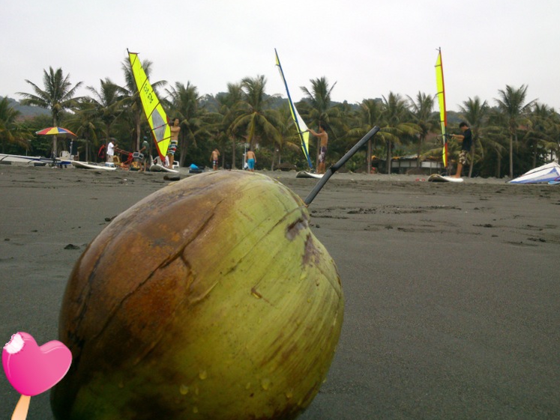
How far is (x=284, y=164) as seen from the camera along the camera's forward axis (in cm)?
4955

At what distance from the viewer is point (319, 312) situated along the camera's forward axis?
2.99ft

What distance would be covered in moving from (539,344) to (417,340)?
42cm

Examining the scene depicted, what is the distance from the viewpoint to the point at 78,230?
3484 mm

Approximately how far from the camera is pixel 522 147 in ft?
169

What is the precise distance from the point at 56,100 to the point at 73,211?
48543 millimetres

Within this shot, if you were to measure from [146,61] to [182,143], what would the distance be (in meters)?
10.7

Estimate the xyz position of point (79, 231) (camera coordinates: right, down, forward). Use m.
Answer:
(-1.41, 0.15, 3.45)

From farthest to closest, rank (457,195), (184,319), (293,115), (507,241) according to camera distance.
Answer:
(293,115), (457,195), (507,241), (184,319)

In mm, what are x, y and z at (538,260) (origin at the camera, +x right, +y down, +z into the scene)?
(1547, 305, 2924)

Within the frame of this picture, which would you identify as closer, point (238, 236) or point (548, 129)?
point (238, 236)

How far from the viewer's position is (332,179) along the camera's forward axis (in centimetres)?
1432

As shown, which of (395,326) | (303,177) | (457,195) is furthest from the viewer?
(303,177)

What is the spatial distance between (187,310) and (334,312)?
30 centimetres

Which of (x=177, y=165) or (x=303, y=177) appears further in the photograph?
(x=177, y=165)

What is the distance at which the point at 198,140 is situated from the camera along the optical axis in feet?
168

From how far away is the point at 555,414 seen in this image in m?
1.21

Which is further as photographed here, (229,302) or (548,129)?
(548,129)

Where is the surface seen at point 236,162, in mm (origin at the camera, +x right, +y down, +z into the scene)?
(-5087, -5533, 57328)

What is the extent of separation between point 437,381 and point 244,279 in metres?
0.80

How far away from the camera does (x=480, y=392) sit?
1303 mm

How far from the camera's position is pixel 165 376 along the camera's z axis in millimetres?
795

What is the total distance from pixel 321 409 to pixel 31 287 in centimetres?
141
